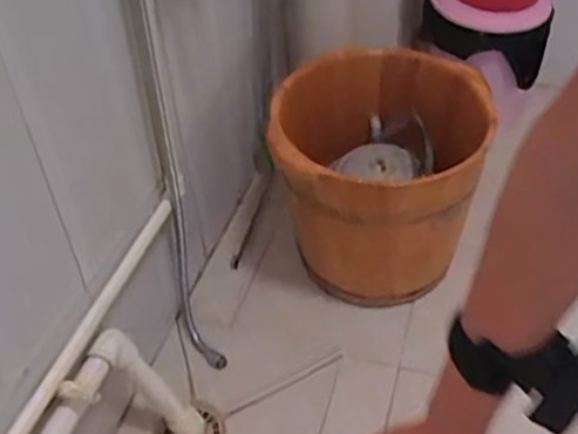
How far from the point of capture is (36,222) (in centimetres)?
93.8

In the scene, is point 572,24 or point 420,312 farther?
point 572,24

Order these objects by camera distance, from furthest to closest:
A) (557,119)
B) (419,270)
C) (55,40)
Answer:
1. (419,270)
2. (55,40)
3. (557,119)

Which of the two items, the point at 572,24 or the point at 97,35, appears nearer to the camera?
the point at 97,35

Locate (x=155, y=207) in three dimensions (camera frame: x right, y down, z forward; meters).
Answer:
(-0.194, -0.017, 1.072)

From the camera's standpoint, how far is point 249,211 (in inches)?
53.49

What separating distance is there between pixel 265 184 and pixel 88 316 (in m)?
0.496

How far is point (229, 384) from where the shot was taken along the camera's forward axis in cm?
113.2

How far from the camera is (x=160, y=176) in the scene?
3.522ft

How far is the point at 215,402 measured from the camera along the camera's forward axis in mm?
1111

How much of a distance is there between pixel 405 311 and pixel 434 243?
0.134 m

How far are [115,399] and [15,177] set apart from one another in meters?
0.381

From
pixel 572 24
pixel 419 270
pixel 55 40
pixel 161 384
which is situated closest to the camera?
pixel 55 40

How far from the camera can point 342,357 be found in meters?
1.165

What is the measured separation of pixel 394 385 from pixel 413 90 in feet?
1.641

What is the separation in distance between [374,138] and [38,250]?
0.597 m

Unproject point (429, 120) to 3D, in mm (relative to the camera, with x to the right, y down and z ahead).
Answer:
(259, -177, 1247)

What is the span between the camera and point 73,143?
3.201 feet

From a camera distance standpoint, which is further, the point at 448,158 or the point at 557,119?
the point at 448,158

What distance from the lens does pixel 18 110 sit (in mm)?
846

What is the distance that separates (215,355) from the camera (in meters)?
1.154

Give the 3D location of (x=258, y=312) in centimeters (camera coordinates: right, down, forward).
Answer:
(-4.7, 16.0, 120.8)

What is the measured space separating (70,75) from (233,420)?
21.83 inches
